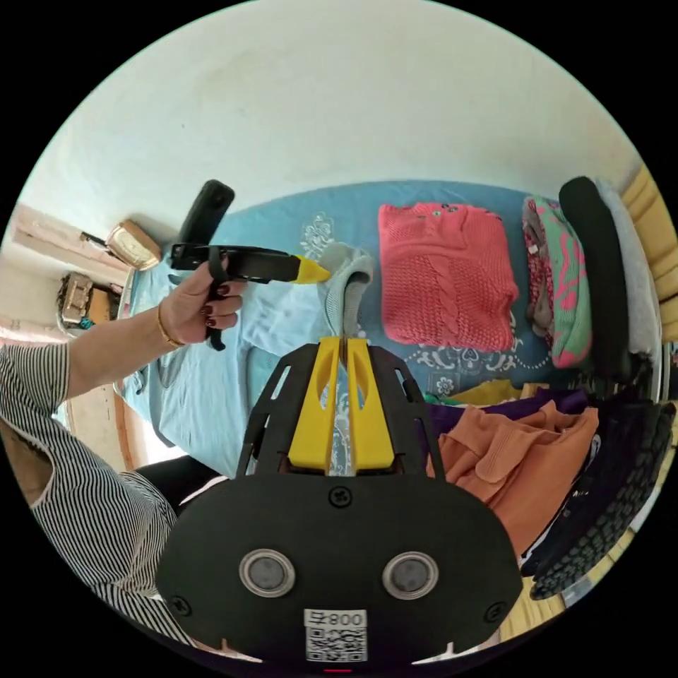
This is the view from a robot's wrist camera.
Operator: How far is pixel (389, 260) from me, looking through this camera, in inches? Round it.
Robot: 16 inches
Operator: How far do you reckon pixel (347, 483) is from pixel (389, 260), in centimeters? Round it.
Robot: 44 centimeters
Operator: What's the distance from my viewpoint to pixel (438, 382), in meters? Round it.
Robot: 0.42 meters
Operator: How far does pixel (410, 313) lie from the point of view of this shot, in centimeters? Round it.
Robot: 36 centimeters
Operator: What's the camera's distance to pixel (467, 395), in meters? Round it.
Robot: 0.38 meters
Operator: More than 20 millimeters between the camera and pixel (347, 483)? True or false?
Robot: true
